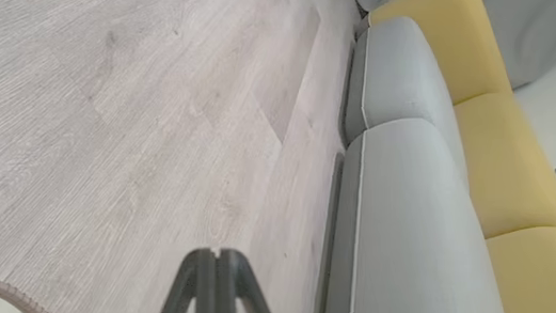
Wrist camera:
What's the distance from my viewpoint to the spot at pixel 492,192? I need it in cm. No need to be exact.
229 cm

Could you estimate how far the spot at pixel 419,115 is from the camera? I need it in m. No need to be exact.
1.96 m

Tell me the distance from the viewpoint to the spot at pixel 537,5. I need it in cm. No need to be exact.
359 cm

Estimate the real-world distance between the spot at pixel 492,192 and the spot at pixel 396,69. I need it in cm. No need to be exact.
66 cm

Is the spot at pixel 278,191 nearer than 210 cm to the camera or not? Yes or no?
Yes

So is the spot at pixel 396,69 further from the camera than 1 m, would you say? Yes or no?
Yes

